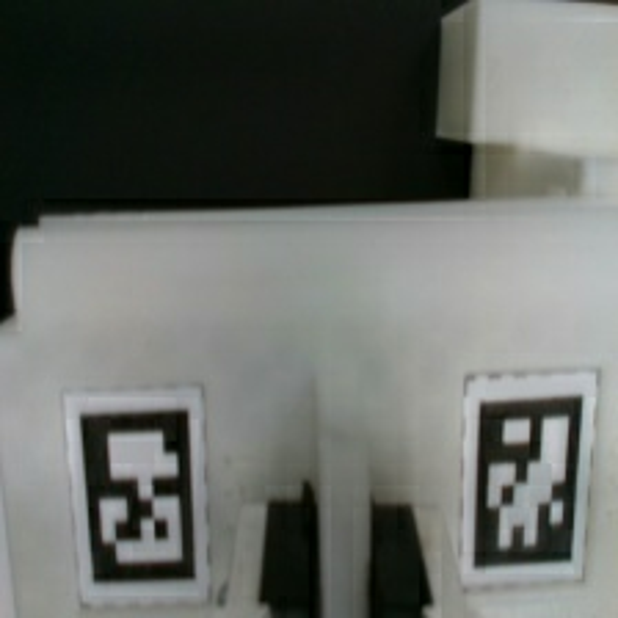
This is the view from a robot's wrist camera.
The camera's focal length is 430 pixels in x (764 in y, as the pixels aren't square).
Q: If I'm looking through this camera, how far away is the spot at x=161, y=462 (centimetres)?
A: 10.8
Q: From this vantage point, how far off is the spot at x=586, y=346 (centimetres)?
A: 10.5
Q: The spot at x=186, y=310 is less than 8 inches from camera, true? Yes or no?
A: yes
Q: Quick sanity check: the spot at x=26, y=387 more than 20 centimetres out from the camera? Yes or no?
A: no
